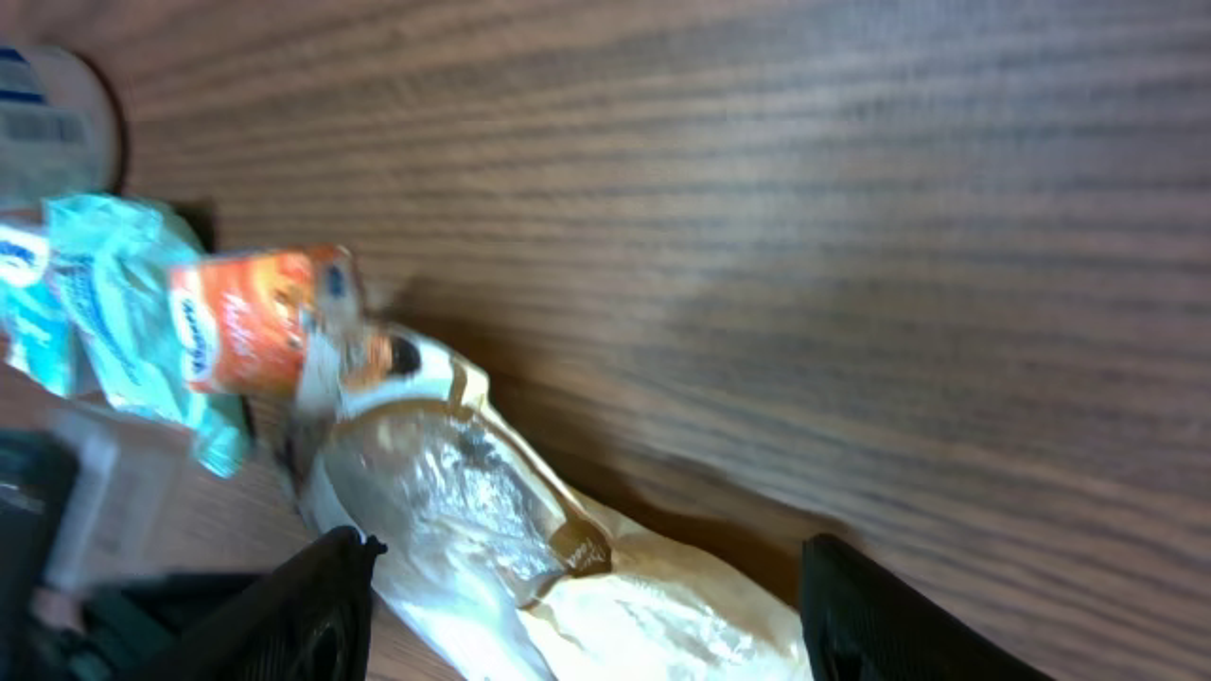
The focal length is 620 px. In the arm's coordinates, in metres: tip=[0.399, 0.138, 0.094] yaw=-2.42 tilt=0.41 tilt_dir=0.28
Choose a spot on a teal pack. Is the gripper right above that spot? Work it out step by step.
Teal pack: pixel (120, 239)
Spot straight below the gripper: (721, 375)
Offset right in the picture ≈ -0.230 m
Offset up in the picture ≈ 0.033 m
Picture right, in the arm's axes = (cos(yaw), sin(yaw)) = (cos(-2.42), sin(-2.42)) = (-0.751, -0.661)
Picture up, in the arm's axes = (-sin(yaw), cos(yaw)) = (0.661, -0.751)
Move = offset right × picture right + offset up × picture up = -0.230 × (-0.751, -0.661) + 0.033 × (0.661, -0.751) = (0.195, 0.127) m
Target = tip + move = (0.399, 0.138) + (0.195, 0.127) = (0.594, 0.265) m
Distance to move = √(0.195² + 0.127²) = 0.233 m
Lined up (within 0.02 m)? 0.233 ≥ 0.02, so no
